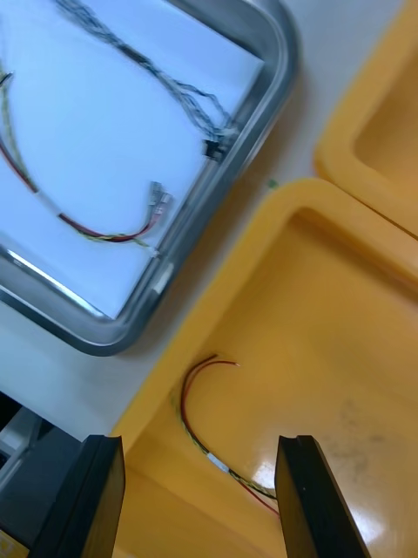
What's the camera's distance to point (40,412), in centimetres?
Close to 31.6 centimetres.
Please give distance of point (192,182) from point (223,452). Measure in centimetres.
Around 22.4 centimetres, point to point.
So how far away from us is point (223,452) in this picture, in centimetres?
Close to 29.4 centimetres.
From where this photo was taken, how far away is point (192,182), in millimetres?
Estimated at 242 millimetres.
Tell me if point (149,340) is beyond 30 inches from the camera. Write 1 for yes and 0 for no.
0
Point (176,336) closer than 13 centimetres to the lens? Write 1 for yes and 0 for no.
0
